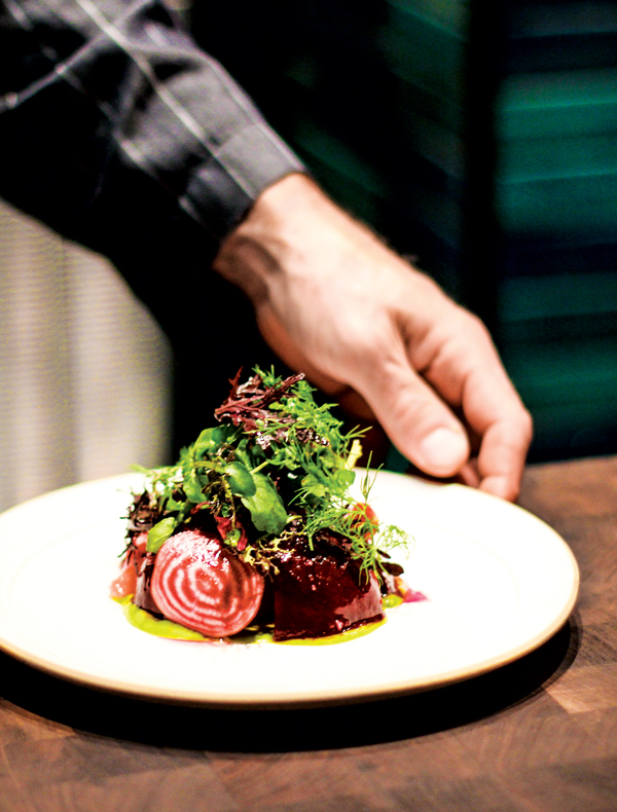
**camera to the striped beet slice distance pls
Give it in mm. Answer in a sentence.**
The estimated depth of the striped beet slice from the camera is 552 mm.

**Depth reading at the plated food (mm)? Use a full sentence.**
The distance between the camera and the plated food comes out to 558 mm.

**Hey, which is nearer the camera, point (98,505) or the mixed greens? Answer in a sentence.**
Looking at point (98,505) and the mixed greens, the camera sits closer to the mixed greens.

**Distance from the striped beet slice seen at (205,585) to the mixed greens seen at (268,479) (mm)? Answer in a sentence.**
The actual distance between the mixed greens seen at (268,479) and the striped beet slice seen at (205,585) is close to 54 mm.

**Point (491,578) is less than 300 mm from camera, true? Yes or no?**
No.

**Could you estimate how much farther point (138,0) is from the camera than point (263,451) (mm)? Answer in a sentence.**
Along the viewing axis, point (138,0) lies beyond point (263,451) by 242 mm.

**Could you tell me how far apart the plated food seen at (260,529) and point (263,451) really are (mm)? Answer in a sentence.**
The real-world distance between the plated food seen at (260,529) and point (263,451) is approximately 41 mm.

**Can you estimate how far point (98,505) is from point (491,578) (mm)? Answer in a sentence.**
The direct distance between point (491,578) and point (98,505) works out to 208 mm.

